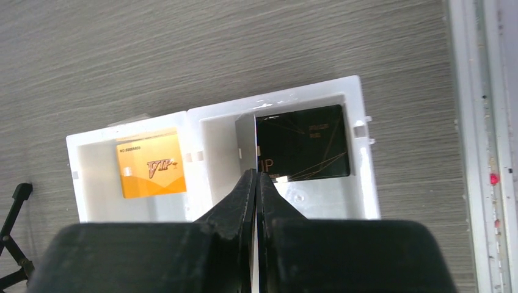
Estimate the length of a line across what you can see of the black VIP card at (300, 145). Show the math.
Real size ≈ 5.5 cm
Edges: (296, 111), (305, 179)
Size in the image = √((305 - 296)² + (179 - 111)²) = 69 px
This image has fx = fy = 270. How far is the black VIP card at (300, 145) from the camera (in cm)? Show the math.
Distance from the camera = focal length × real size / size in the image = 270 × 5.5 / 69 = 21.5 cm
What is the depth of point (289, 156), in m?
0.212
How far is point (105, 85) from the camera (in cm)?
30.9
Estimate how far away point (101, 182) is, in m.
0.243
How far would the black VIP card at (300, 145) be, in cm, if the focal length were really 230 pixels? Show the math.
Distance from the camera = focal length × real size / size in the image = 230 × 5.5 / 69 = 18.3 cm
